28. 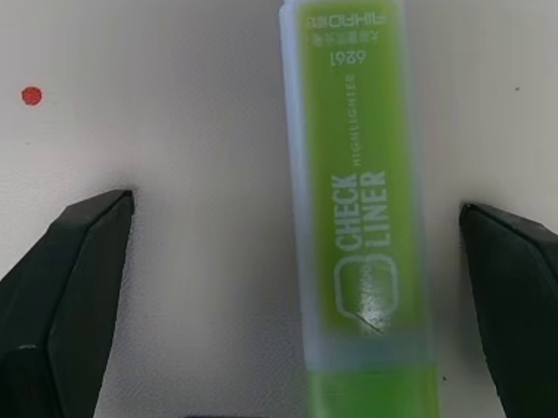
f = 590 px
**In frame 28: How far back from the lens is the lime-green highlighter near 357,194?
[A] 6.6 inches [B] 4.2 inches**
[B] 4.2 inches

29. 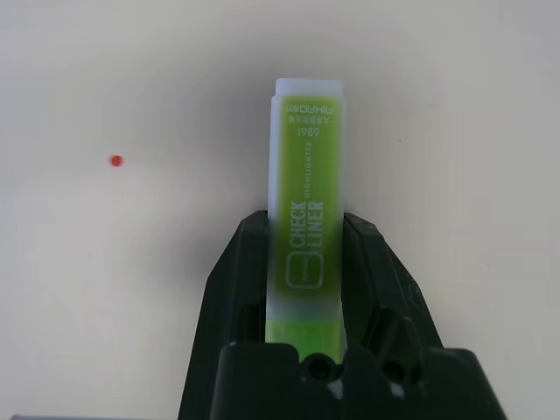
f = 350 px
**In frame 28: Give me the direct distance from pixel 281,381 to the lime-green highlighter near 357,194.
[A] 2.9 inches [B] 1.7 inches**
[B] 1.7 inches

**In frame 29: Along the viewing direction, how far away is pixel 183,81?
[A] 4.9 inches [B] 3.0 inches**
[A] 4.9 inches

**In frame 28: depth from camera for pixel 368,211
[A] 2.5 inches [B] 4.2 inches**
[B] 4.2 inches

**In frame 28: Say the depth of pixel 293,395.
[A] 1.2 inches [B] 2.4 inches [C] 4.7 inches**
[C] 4.7 inches

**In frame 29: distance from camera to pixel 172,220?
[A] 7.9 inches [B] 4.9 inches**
[B] 4.9 inches

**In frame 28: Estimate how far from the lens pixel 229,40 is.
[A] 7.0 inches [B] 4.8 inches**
[B] 4.8 inches

